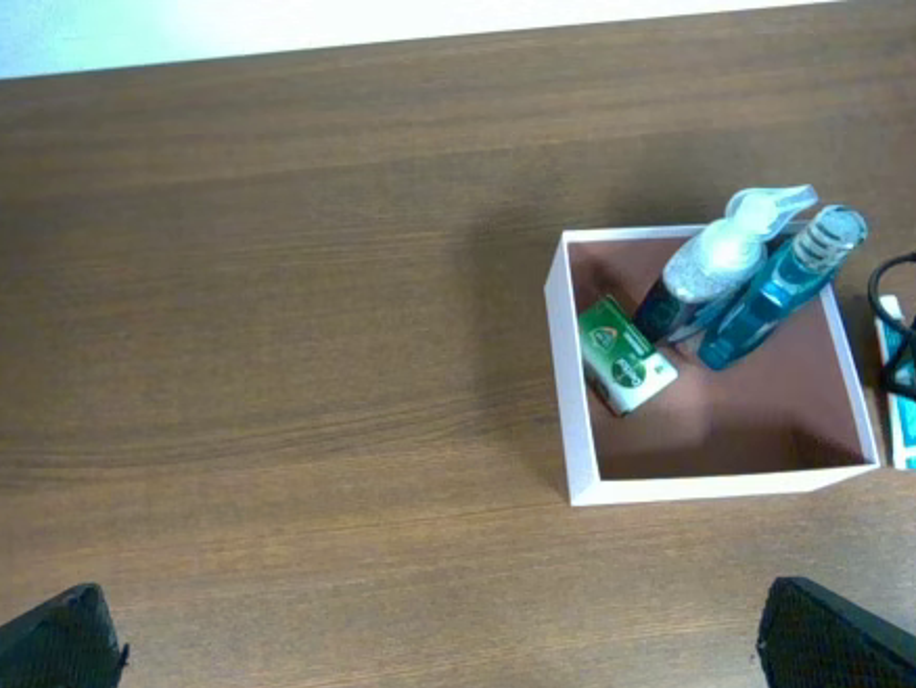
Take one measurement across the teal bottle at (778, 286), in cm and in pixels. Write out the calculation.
Actual span ~ 3.5 cm
Edges: (762, 270), (799, 307)
Span in pixels = sqrt((799 - 762)**2 + (307 - 270)**2) = 52 px
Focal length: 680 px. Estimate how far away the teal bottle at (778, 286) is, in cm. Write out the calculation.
Distance = focal length * actual span / span in pixels = 680 * 3.5 / 52 = 45.8 cm
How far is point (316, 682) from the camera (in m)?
0.487
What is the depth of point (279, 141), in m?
0.647
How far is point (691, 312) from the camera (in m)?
0.506
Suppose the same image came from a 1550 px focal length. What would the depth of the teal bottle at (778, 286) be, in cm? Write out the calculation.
Distance = focal length * actual span / span in pixels = 1550 * 3.5 / 52 = 104.3 cm
